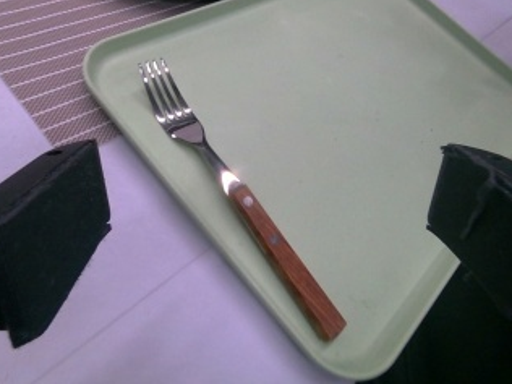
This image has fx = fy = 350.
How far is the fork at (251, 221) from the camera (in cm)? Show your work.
Real size ≈ 21.5 cm
Endpoints: (142, 64), (333, 338)
Size in pixels = sqrt((333 - 142)^2 + (338 - 64)^2) = 334 px
Depth = focal length * real size / size in pixels = 350 * 21.5 / 334 = 22.5 cm
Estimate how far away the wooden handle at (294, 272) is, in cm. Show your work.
Real size ≈ 10.0 cm
Endpoints: (237, 187), (336, 335)
Size in pixels = sqrt((336 - 237)^2 + (335 - 187)^2) = 178 px
Depth = focal length * real size / size in pixels = 350 * 10.0 / 178 = 19.7 cm
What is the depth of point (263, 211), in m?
0.212
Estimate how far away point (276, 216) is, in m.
0.222
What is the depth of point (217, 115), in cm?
24.7
